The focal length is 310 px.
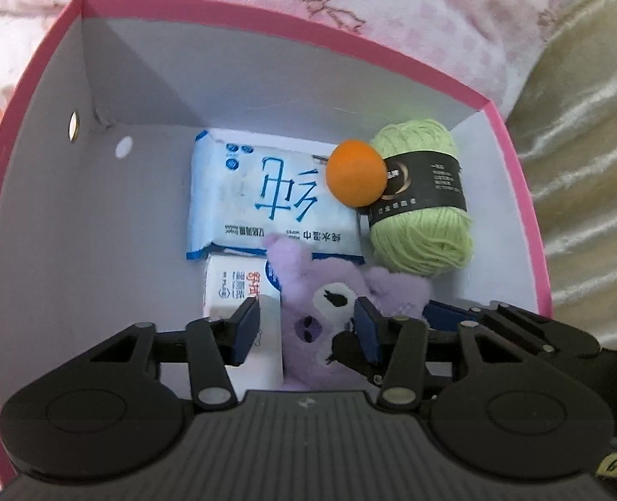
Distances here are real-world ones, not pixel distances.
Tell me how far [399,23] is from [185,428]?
0.904 ft

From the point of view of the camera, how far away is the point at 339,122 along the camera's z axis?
217mm

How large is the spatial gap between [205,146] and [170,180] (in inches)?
1.30

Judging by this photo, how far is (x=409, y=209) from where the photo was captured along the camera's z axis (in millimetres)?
192

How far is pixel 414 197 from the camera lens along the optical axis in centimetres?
19.2

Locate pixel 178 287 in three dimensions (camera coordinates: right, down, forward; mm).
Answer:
(-76, 22, 173)

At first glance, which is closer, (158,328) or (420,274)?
(158,328)

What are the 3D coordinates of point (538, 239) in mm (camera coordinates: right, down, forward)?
(156, -4, 172)

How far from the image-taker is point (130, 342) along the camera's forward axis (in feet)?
0.278

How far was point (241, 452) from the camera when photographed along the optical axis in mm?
47

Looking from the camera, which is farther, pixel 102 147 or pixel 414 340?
pixel 102 147

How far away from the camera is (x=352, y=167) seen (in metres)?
0.188

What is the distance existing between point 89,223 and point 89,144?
53 mm

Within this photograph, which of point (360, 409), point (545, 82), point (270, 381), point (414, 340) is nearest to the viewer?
point (360, 409)

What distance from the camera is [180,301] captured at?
17.1 centimetres

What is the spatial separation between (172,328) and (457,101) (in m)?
0.248

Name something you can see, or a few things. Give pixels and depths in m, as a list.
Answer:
- blue-and-white wipes pack [259,199]: 0.188 m
- pink box [69,224]: 0.141 m
- green yarn skein [423,207]: 0.189 m
- purple plush toy [293,266]: 0.172 m
- orange ball [356,172]: 0.188 m
- small white carton [234,292]: 0.169 m

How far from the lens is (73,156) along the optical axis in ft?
0.457
